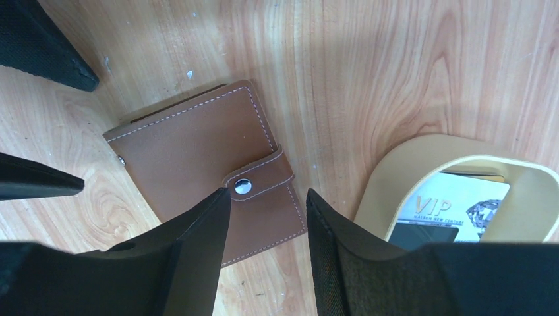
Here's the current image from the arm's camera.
**Question:** Camera distance of the spot at pixel (159,213)? Report lengths in inches. Leave out the unit.
**Answer:** 6.6

**Question:** Camera distance of the spot at pixel (117,203)? Report lengths in inches. Leave out the unit.
**Answer:** 6.7

**Question:** Camera distance of the spot at pixel (336,94)? Report lengths in inches. Leave out the unit.
**Answer:** 6.3

**Question:** Camera distance of the spot at pixel (393,136)? Report lengths in inches. Leave out the unit.
**Answer:** 6.9

**Question:** Camera distance of the spot at pixel (82,116)? Report lengths in inches. Leave out the unit.
**Answer:** 5.8

**Question:** Camera distance of the spot at pixel (281,246)? Report lengths in inches. Leave out the unit.
**Answer:** 7.9

